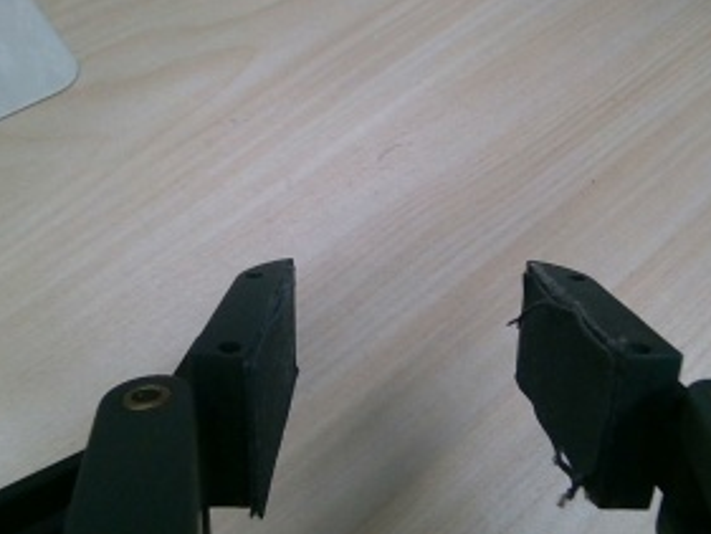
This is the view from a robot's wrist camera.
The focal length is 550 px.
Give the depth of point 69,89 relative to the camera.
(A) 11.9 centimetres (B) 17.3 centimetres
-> B
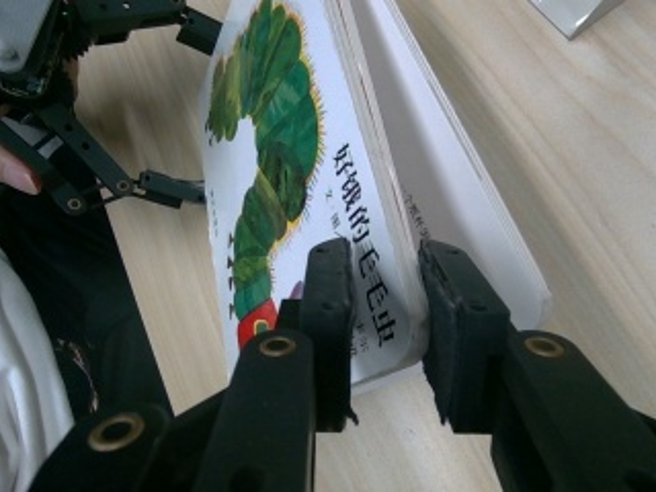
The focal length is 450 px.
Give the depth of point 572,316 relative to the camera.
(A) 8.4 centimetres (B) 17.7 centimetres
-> B
